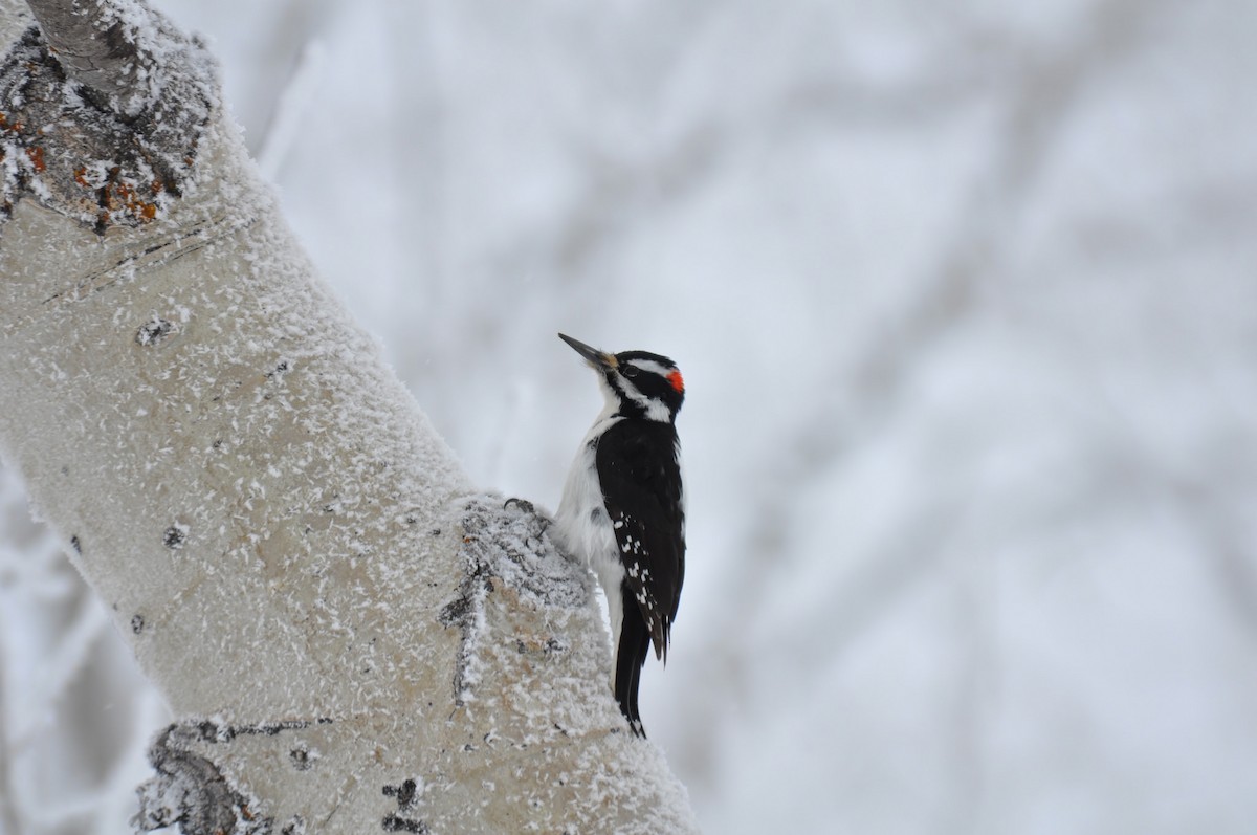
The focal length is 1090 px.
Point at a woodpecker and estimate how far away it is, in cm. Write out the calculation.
Location: (630, 507)
Endpoints: (626, 352), (634, 733)
Span in pixels = √((634 - 626)² + (733 - 352)²) = 381 px
Physical span ≈ 20.5 cm
Depth = focal length × physical span / span in pixels = 1090 × 20.5 / 381 = 58.6 cm
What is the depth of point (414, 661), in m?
0.315
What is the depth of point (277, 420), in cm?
32.3
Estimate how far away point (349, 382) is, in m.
0.332
